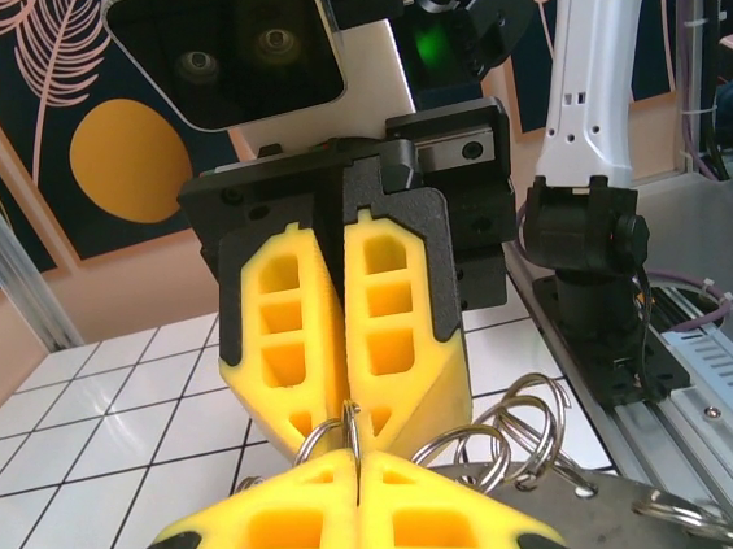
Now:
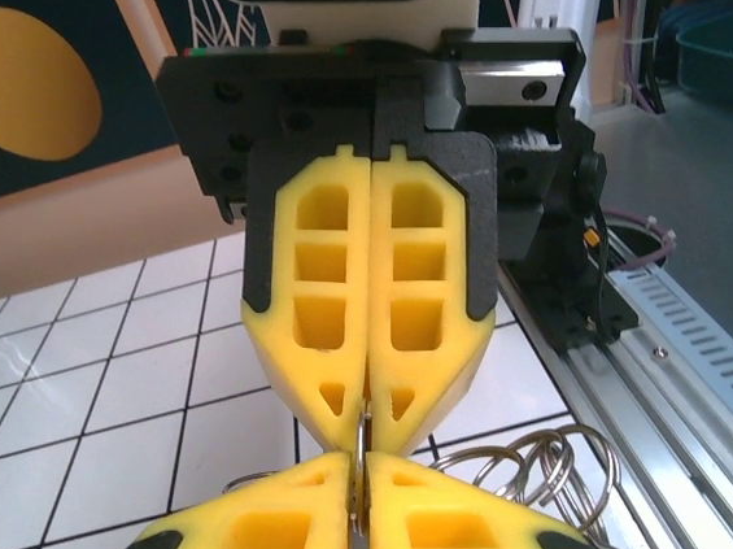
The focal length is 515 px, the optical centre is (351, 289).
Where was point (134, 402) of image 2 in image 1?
[198, 438]
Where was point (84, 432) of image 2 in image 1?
[153, 462]
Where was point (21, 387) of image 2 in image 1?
[103, 420]
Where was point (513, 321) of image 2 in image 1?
[560, 377]
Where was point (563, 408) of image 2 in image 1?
[607, 463]
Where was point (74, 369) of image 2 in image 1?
[149, 406]
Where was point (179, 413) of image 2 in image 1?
[237, 449]
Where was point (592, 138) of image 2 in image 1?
[632, 202]
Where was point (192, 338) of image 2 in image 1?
hidden
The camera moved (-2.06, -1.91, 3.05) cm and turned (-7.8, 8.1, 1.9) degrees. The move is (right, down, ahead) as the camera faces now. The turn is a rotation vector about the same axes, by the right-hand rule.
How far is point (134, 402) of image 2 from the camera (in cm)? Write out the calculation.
Match in image 1: (198, 438)
Lens distortion: small
Without the rotation = (198, 438) rotated by (7.8, -8.1, -1.9) degrees = (125, 376)
Disparity in y = 376 - 402 = -26 px
Pixels from centre = 376 - 289 = 87 px
Depth = (focal length × move down - pixels from centre × move ahead) / disparity = (515 × (-1.91) - 87 × 3.05) / (-26) = (-983.65 - 265.35) / (-26) = -1249 / (-26) = 48.0 cm
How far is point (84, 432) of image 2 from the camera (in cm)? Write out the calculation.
Match in image 1: (153, 462)
Lens distortion: small
Without the rotation = (153, 462) rotated by (7.8, -8.1, -1.9) degrees = (79, 403)
Disparity in y = 403 - 432 = -29 px
Pixels from centre = 403 - 289 = 114 px
Depth = (focal length × move down - pixels from centre × move ahead) / disparity = (515 × (-1.91) - 114 × 3.05) / (-29) = (-983.65 - 347.7) / (-29) = -1331.35 / (-29) = 45.9 cm
